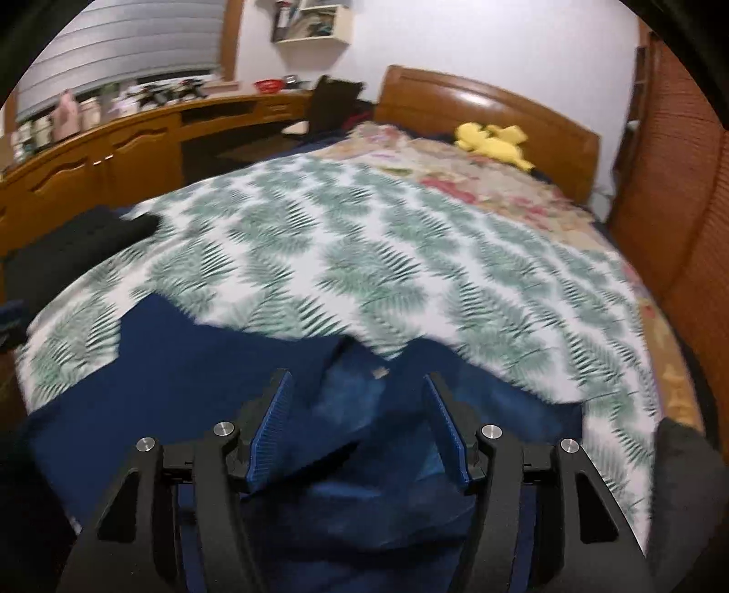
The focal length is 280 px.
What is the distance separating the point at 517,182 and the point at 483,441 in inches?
55.57

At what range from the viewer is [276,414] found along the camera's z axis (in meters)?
0.087

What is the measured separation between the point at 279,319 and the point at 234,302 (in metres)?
0.067

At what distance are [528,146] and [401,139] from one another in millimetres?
776

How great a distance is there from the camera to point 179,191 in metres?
0.599

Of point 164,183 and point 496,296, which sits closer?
point 496,296

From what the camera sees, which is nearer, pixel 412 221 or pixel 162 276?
pixel 162 276

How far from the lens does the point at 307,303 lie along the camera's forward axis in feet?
1.158

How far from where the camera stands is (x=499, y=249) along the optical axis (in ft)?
1.812

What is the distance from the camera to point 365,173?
0.800m

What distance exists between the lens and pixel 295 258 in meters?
0.422

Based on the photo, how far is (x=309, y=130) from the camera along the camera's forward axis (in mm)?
1120

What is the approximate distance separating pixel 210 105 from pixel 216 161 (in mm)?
317

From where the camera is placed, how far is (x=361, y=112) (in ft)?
4.709

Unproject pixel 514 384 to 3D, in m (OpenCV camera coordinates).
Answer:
(0.186, 0.096, 0.283)

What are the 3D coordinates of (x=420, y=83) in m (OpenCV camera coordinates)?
(0.405, -1.388, 1.340)

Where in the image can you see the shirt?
(219, 364)

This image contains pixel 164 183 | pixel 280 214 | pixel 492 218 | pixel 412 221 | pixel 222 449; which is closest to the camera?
pixel 222 449
